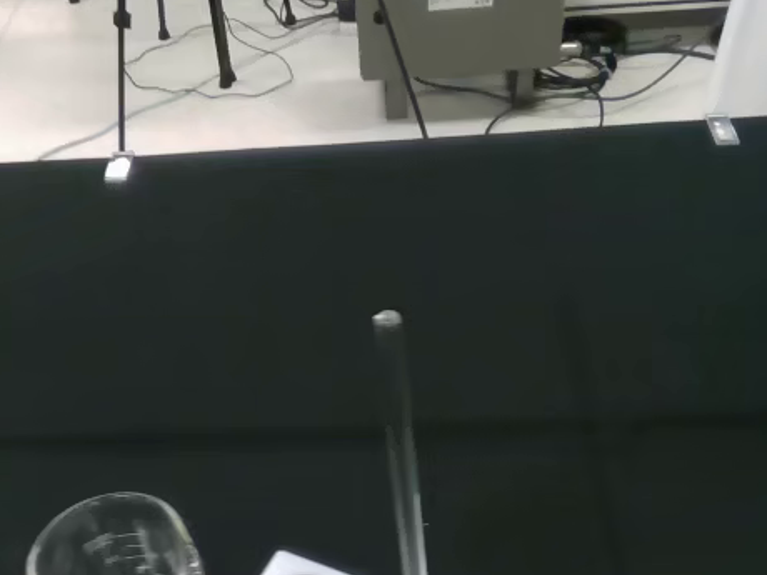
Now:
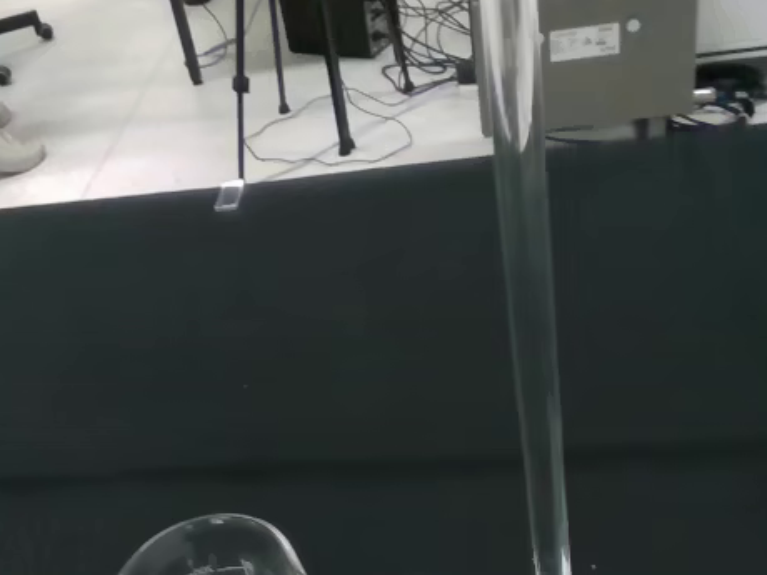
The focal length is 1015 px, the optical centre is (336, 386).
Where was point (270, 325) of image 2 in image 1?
[157, 301]
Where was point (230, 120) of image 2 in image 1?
[110, 48]
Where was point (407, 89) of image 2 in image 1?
[289, 22]
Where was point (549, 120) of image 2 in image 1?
[424, 68]
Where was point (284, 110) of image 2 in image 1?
[164, 36]
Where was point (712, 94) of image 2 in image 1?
[578, 48]
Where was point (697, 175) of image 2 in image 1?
[537, 174]
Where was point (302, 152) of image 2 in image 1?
[182, 82]
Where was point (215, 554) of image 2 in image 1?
[115, 523]
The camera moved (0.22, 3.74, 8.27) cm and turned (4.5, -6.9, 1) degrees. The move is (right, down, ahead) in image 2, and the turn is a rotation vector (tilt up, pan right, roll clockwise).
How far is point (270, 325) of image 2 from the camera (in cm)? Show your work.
Match in image 1: (157, 301)
Lens distortion: small
Without the rotation = (157, 301) rotated by (-4.5, 6.9, -1) degrees = (281, 384)
Shift in y = 384 − 325 = 59 px
Pixels from centre = 384 − 386 = -2 px
Depth = (focal length × move down − pixels from centre × move ahead) / shift = (1015 × 3.74 − (-2) × 8.27) / 59 = (3796.1 − (-16.54)) / 59 = 3812.64 / 59 = 64.6 cm
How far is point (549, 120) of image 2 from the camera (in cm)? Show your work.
Match in image 1: (424, 68)
Lens distortion: small
Without the rotation = (424, 68) rotated by (-4.5, 6.9, -1) degrees = (541, 146)
Shift in y = 146 − 120 = 26 px
Pixels from centre = 146 − 386 = -240 px
Depth = (focal length × move down − pixels from centre × move ahead) / shift = (1015 × 3.74 − (-240) × 8.27) / 26 = (3796.1 − (-1984.8)) / 26 = 5780.9 / 26 = 222.3 cm
